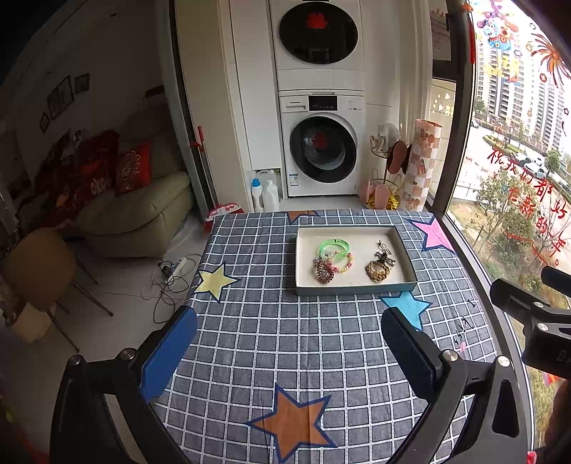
Depth of the spot at (x=317, y=401) from the viewer?
[A] 314 millimetres [B] 663 millimetres [C] 2950 millimetres [D] 1398 millimetres
A
Give an estimate of the distance between the spot at (x=368, y=294) and the spot at (x=317, y=401).
[A] 812 millimetres [B] 462 millimetres [C] 263 millimetres [D] 150 millimetres
C
Need to know the nearer one: the spot at (x=318, y=381) or the spot at (x=156, y=292).
[A] the spot at (x=156, y=292) [B] the spot at (x=318, y=381)
B
Does the camera see the spot at (x=183, y=285) at a greater distance than the spot at (x=368, y=294)?
[A] No [B] Yes
B
What's the distance to the spot at (x=257, y=145) from the camera position?
[A] 1497 millimetres [B] 2658 millimetres [C] 843 millimetres [D] 474 millimetres
A
What's the camera depth reading for the spot at (x=191, y=396)?
[A] 61 millimetres [B] 323 millimetres [C] 186 millimetres [D] 107 millimetres
B
